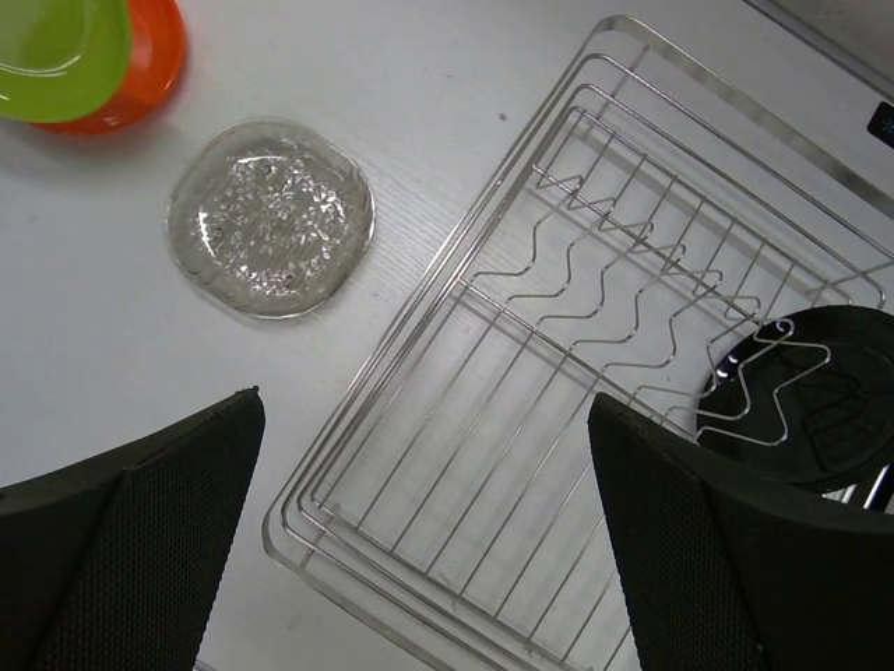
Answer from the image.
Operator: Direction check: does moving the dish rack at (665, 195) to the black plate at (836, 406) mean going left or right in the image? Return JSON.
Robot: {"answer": "right"}
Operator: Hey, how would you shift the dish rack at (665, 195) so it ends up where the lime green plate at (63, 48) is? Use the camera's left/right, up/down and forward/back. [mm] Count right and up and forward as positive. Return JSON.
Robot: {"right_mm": -463, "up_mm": 92, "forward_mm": -59}
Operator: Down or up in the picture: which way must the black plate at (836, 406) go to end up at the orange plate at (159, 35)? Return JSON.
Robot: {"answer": "up"}
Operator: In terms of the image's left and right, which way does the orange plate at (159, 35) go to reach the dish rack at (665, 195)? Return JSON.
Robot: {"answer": "right"}
